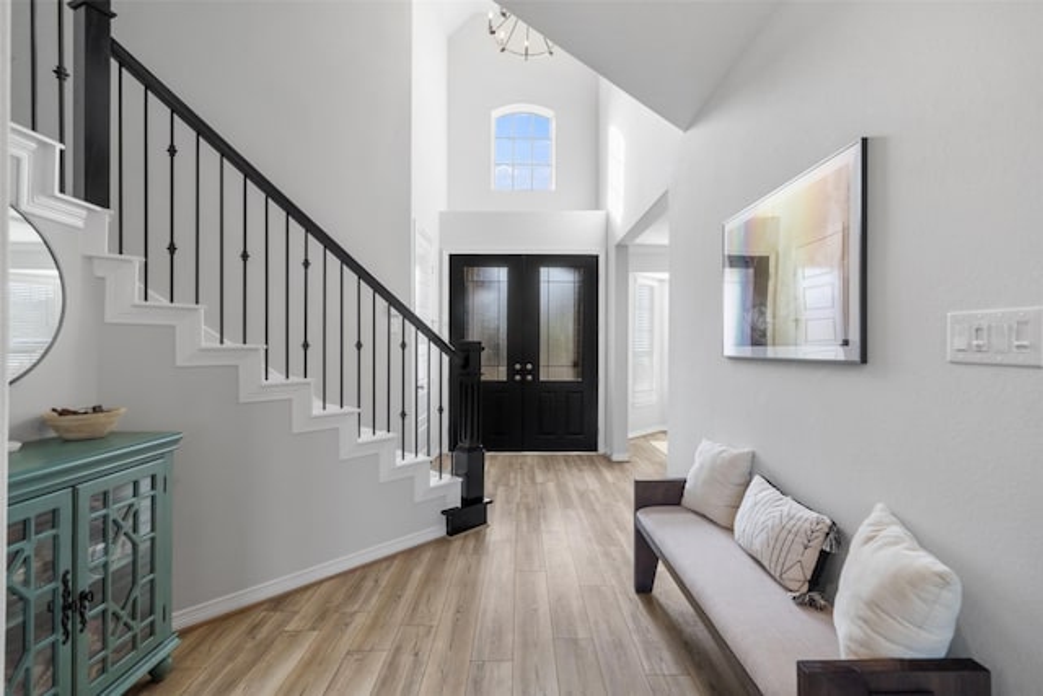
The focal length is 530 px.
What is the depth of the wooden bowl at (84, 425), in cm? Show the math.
Edges: (43, 417), (123, 412)
Real span ≈ 28.7 cm
Span in the image = √((123 - 43)² + (417 - 412)²) = 80 px
Depth = focal length × real span / span in the image = 530 × 28.7 / 80 = 190.1 cm
